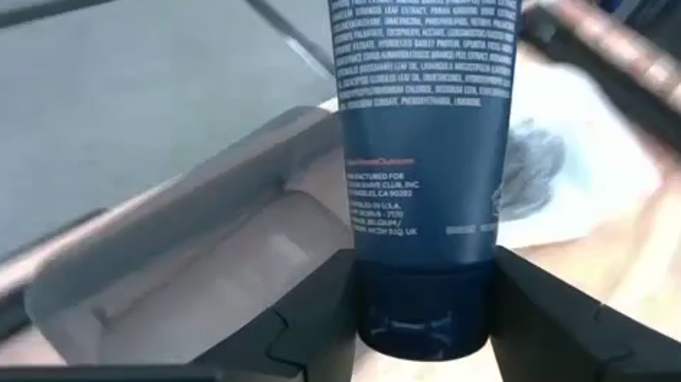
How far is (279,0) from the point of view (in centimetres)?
178.8

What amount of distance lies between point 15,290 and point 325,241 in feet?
0.599

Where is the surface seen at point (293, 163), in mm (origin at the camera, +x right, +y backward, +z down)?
(-33, -344, -20)

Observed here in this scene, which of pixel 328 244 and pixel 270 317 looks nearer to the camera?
pixel 270 317

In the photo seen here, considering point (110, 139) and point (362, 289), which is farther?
point (110, 139)

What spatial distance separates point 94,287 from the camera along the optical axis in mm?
283

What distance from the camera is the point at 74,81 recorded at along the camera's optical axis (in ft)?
4.571

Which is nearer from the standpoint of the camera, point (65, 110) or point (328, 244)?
point (328, 244)

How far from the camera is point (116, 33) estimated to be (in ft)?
5.031

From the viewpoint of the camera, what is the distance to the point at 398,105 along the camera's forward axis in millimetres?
85

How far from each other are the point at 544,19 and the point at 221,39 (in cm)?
124.2

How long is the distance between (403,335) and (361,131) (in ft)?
0.138

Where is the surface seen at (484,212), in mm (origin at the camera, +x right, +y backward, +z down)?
(29, -91, 4)

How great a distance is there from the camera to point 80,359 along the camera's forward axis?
0.275 meters

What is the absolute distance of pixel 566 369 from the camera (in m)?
0.066

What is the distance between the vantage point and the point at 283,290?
321mm

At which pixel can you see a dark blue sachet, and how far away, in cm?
(424, 87), 8.4 cm

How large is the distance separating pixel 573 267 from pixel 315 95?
1246 millimetres
